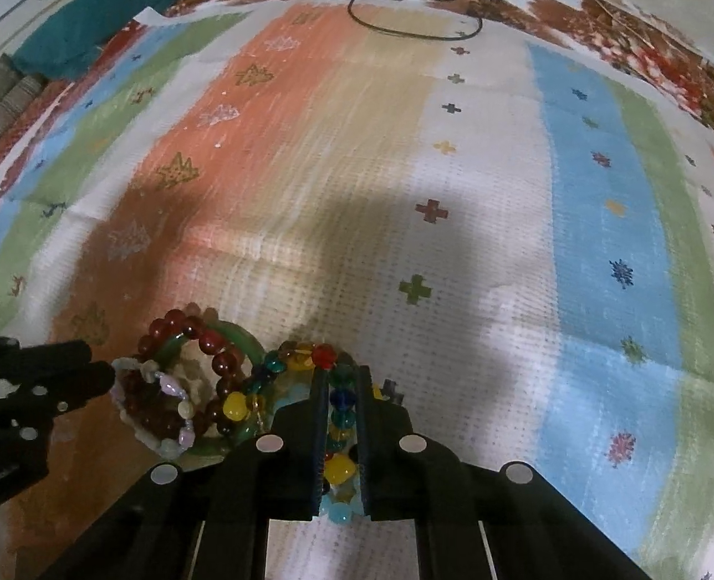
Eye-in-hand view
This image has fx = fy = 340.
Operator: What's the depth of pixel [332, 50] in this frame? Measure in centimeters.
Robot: Estimated at 28.5cm.
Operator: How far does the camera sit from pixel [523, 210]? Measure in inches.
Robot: 7.9in.
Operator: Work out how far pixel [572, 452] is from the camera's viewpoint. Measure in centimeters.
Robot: Maybe 13.8cm.
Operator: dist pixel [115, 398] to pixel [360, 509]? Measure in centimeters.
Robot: Roughly 14.7cm in a straight line.
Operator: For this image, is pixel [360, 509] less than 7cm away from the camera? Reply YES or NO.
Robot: NO
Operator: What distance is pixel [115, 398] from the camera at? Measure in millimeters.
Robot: I'd say 152mm.
